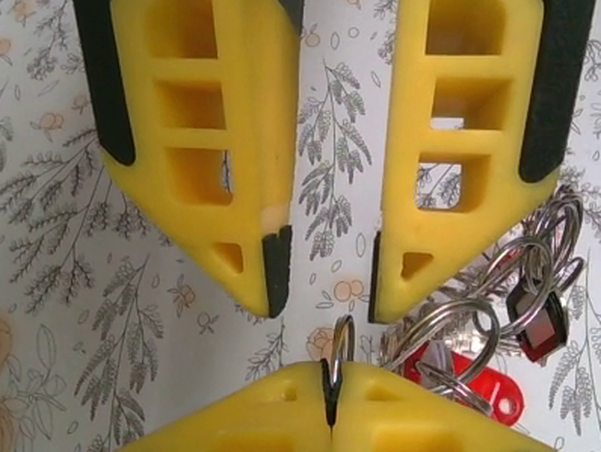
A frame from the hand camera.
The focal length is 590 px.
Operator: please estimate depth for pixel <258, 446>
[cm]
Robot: 7.5 centimetres
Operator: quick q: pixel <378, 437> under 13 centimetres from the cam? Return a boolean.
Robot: true
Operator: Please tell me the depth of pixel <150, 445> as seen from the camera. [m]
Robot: 0.071 metres
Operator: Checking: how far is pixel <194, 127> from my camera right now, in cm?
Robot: 10.0 centimetres
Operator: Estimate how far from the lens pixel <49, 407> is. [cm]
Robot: 26.8 centimetres
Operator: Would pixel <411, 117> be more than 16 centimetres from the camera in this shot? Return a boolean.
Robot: false
